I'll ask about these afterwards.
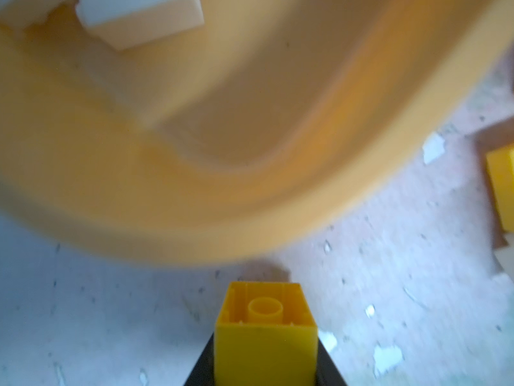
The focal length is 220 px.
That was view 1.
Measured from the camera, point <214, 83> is 9.3 centimeters away.
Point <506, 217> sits 8.7 centimeters from the camera.
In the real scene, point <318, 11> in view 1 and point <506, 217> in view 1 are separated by 11.0 centimeters, point to point.
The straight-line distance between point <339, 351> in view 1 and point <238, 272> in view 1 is 6.2 centimeters.
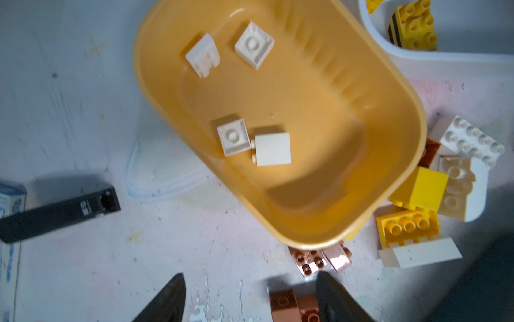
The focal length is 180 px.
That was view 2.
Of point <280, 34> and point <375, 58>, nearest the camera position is point <375, 58>.
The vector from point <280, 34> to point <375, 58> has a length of 10.5 centimeters.
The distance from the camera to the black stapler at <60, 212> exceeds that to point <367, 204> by 2.8 centimeters.
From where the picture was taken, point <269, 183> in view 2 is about 21.9 centimeters away.
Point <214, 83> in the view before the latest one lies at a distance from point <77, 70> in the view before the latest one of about 5.6 centimeters.
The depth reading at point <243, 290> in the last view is 23.4 centimeters.
